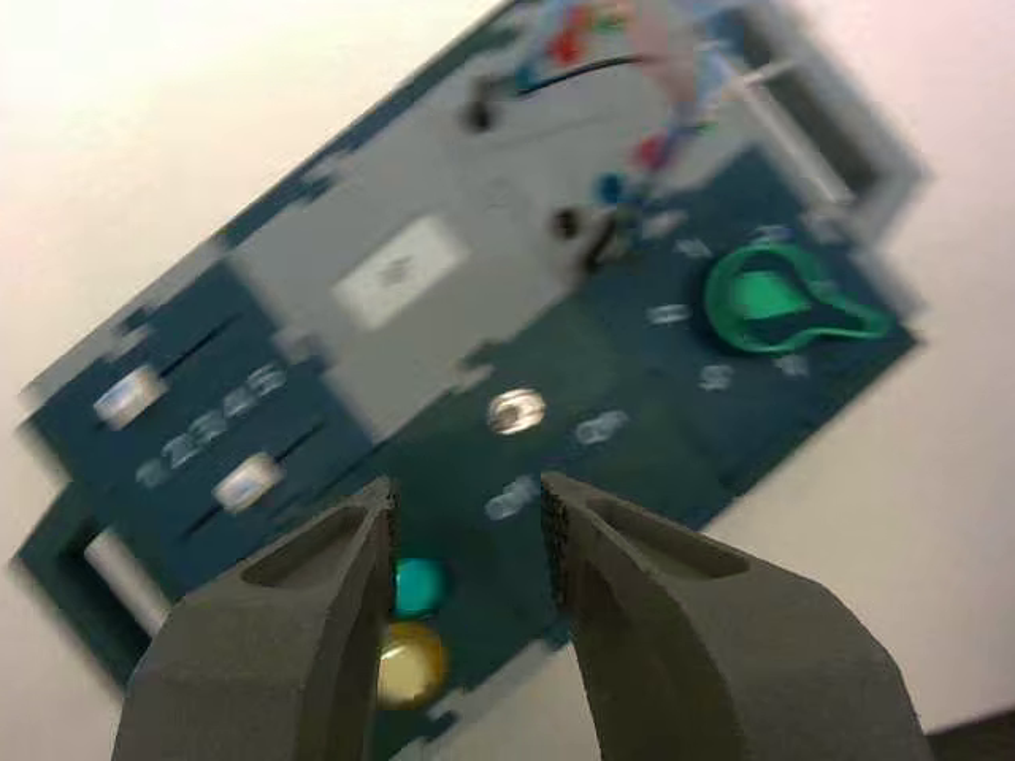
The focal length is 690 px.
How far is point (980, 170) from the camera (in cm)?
37.1
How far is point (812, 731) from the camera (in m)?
0.069
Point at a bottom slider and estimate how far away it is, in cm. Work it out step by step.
Pixel: (248, 481)
Edges: (222, 504), (273, 462)
Size in the image = √((273 − 222)² + (504 − 462)²) = 66 px
Actual size ≈ 2.6 cm
Distance = focal length × actual size ÷ size in the image = 690 × 2.6 ÷ 66 = 27.2 cm
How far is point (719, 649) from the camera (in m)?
0.072
